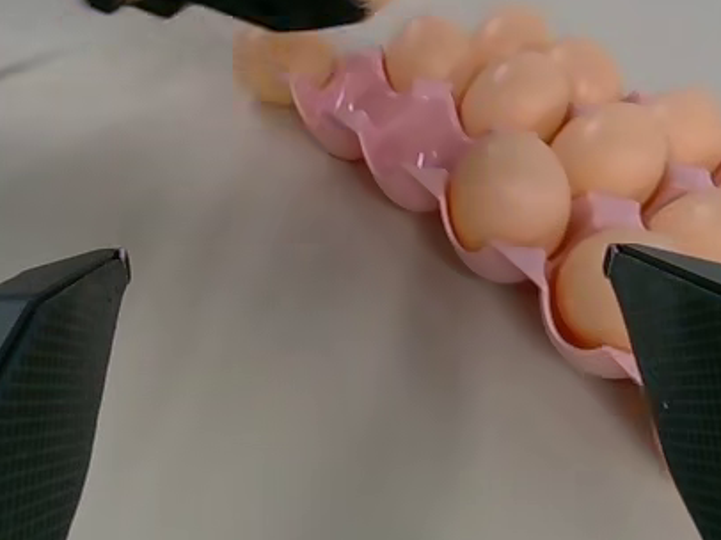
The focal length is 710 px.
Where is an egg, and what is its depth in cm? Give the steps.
Position in the image: (510, 192)
Edge pixels: (448, 188), (569, 194)
Size in the image = √((569 - 448)² + (194 - 188)²) = 121 px
True size ≈ 4.0 cm
Depth = focal length × true size / size in the image = 710 × 4.0 / 121 = 23.5 cm
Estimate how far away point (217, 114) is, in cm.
32.6
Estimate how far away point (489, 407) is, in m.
0.213
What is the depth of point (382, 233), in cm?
27.2
